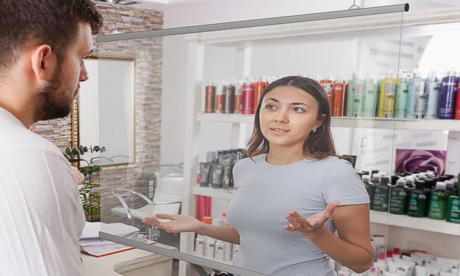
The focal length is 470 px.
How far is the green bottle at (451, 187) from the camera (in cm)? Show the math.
Edge pixels: (449, 180), (451, 195)
Actual span: about 6.9 cm
Apparent span = sqrt((451 - 449)^2 + (195 - 180)^2) = 15 px
Distance = focal length * actual span / apparent span = 470 * 6.9 / 15 = 216.2 cm
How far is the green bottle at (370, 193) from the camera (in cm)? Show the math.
Edge pixels: (363, 174), (372, 209)
Actual span: about 10.4 cm
Apparent span = sqrt((372 - 363)^2 + (209 - 174)^2) = 36 px
Distance = focal length * actual span / apparent span = 470 * 10.4 / 36 = 135.8 cm
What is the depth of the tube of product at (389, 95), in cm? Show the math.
Edge pixels: (391, 77), (389, 117)
Actual span: about 11.9 cm
Apparent span = sqrt((391 - 389)^2 + (117 - 77)^2) = 40 px
Distance = focal length * actual span / apparent span = 470 * 11.9 / 40 = 139.8 cm
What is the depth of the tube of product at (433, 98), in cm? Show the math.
Edge pixels: (433, 71), (431, 118)
Actual span: about 18.0 cm
Apparent span = sqrt((433 - 431)^2 + (118 - 71)^2) = 47 px
Distance = focal length * actual span / apparent span = 470 * 18.0 / 47 = 180.0 cm
